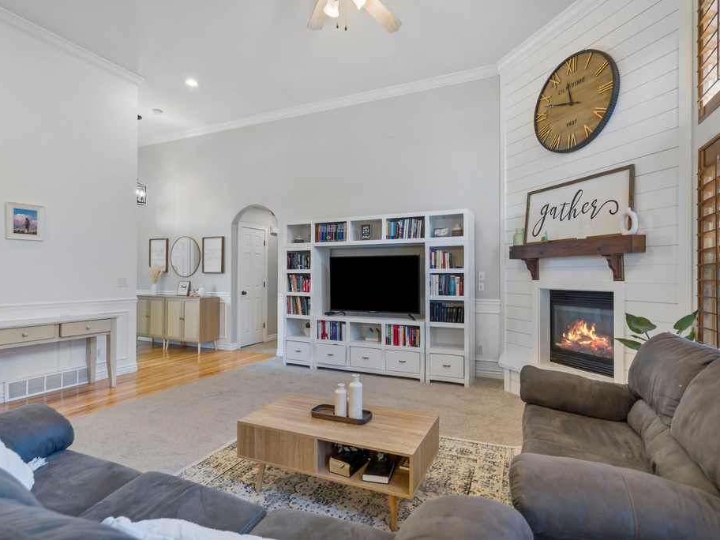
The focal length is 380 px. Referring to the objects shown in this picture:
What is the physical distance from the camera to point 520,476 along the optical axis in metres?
1.02

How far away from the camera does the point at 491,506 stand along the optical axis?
82 cm

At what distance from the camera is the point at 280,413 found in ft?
7.01

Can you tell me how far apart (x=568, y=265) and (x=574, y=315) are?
1.46 feet

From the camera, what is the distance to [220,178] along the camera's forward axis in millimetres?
5798

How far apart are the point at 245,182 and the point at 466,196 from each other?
322cm

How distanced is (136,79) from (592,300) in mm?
5255

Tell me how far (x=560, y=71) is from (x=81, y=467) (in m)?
4.13

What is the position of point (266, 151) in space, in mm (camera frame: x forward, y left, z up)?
(5464, 1320, 1688)

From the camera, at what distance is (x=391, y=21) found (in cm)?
282

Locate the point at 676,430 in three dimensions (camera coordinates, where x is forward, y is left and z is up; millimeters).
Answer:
(1274, -1099, -558)

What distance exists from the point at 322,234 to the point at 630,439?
3687mm

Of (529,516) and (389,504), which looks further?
(389,504)

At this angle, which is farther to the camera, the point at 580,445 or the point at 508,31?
the point at 508,31

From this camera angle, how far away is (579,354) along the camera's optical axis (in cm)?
312

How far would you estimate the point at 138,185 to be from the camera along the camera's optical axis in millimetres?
5286

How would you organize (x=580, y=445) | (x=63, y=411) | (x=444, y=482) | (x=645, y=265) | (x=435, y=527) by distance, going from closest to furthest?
(x=435, y=527)
(x=580, y=445)
(x=444, y=482)
(x=645, y=265)
(x=63, y=411)

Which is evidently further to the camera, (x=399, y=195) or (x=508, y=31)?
(x=399, y=195)

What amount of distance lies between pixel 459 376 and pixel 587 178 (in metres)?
2.18

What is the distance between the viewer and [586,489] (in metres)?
0.95

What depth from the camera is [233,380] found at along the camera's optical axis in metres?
4.09

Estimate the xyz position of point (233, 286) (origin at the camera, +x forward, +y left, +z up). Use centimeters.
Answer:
(579, 189, -25)

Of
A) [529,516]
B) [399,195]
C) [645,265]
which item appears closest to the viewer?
[529,516]
